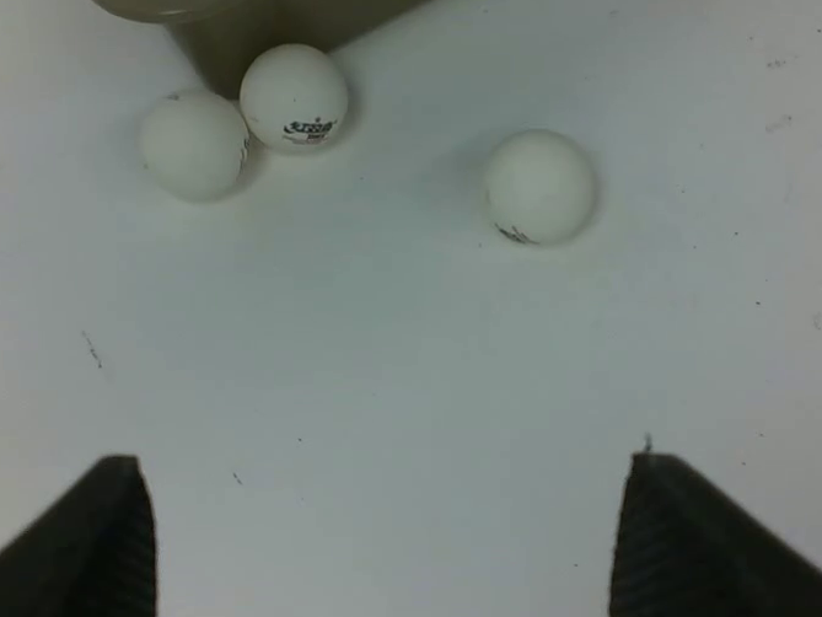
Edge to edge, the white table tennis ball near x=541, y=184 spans 38mm.
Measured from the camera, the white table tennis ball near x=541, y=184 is 369mm away.
